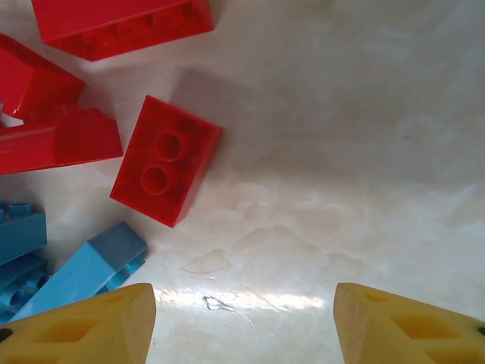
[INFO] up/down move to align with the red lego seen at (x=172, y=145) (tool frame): up 3.1 cm
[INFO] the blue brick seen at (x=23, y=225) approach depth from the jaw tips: 5.7 cm
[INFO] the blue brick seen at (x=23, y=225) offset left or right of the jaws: left 11.2 cm
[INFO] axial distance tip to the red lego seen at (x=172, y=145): 5.7 cm
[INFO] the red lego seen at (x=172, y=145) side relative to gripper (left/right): left
